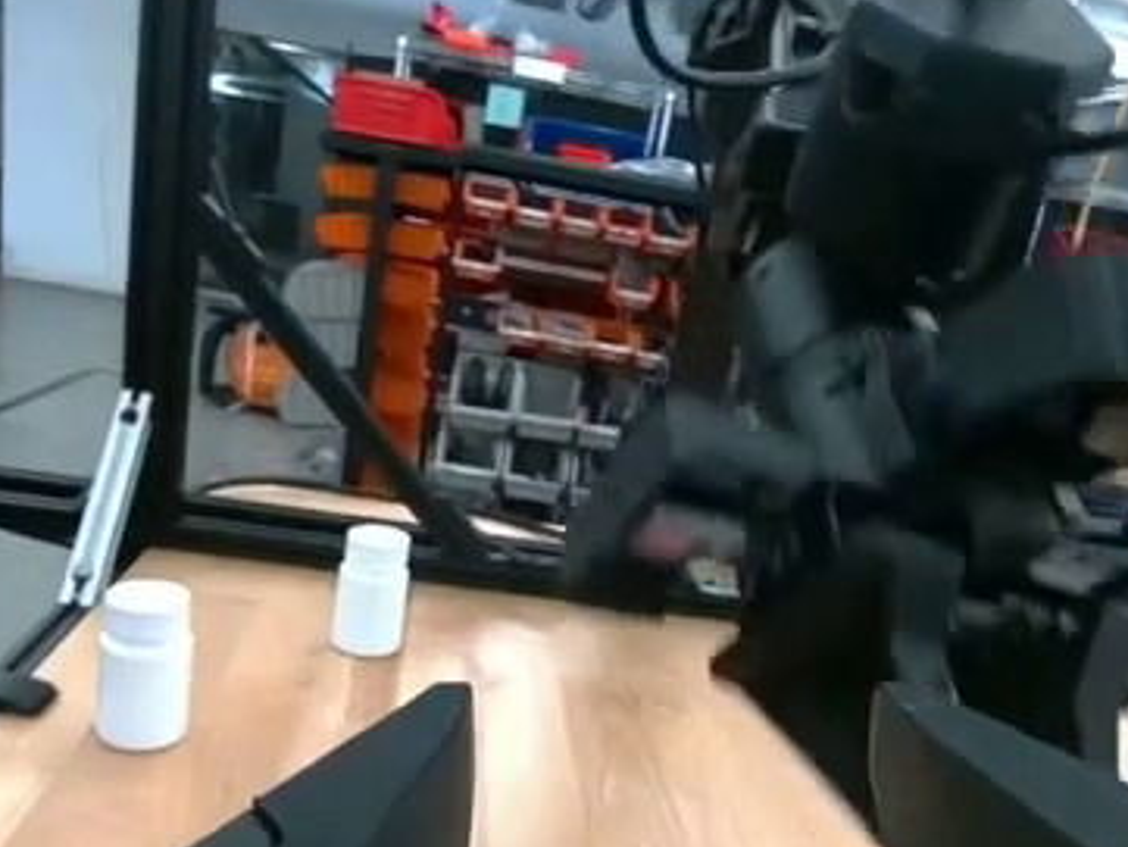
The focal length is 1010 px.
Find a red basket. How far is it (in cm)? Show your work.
Pixel: (389, 107)
Edges: (335, 100), (450, 118)
Apparent size = sqrt((450 - 335)^2 + (118 - 100)^2) = 116 px
True size ≈ 28.0 cm
Distance from the camera = focal length * true size / apparent size = 1010 * 28.0 / 116 = 243.8 cm
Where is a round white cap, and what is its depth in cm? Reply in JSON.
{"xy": [145, 620], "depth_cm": 44.5}
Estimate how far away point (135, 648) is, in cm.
44.8
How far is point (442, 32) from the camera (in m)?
4.22
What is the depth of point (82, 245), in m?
5.18
